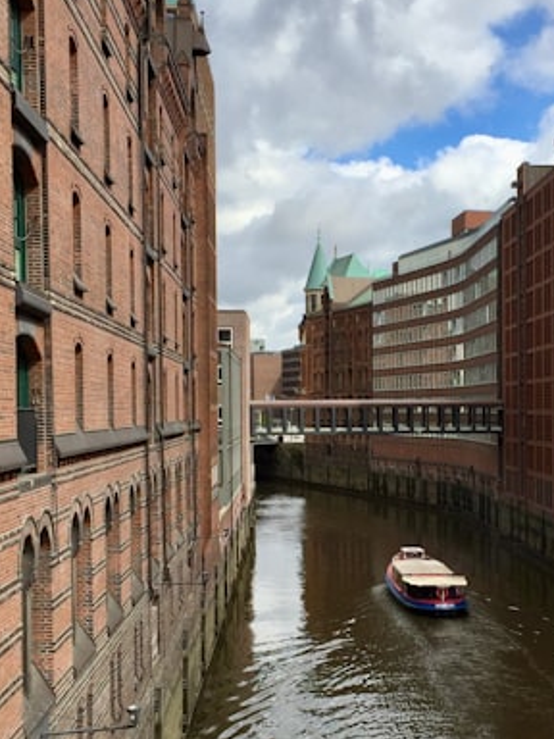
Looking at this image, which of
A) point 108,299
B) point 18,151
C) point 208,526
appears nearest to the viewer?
point 18,151

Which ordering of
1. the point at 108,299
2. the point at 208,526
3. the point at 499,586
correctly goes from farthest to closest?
1. the point at 499,586
2. the point at 208,526
3. the point at 108,299

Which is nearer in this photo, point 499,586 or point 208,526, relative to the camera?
point 208,526

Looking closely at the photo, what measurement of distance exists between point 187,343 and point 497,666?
16933mm

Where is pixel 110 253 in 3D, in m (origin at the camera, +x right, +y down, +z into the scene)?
(-3.51, -2.46, 21.28)

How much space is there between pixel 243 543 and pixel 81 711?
140ft

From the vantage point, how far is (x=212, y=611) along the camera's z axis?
35846 millimetres

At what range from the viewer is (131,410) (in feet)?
76.1

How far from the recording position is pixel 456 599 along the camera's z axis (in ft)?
137

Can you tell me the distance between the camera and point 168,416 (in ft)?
101

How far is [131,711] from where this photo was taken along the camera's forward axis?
14600 millimetres

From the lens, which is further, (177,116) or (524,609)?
(524,609)

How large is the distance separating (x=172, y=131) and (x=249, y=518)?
135ft

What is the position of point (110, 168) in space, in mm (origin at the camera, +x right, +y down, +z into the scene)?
(-3449, -4190, 20999)

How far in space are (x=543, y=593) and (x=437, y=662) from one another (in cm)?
1471

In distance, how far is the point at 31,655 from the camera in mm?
13892

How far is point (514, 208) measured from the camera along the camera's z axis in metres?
70.2

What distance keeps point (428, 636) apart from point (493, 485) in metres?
37.8

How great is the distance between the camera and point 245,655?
35.8 m

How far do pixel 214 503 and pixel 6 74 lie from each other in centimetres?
3110

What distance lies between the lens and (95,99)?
63.8 feet

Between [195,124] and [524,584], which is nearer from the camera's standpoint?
[195,124]

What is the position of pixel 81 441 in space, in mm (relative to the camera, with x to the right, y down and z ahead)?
(-3301, 1247, 16853)
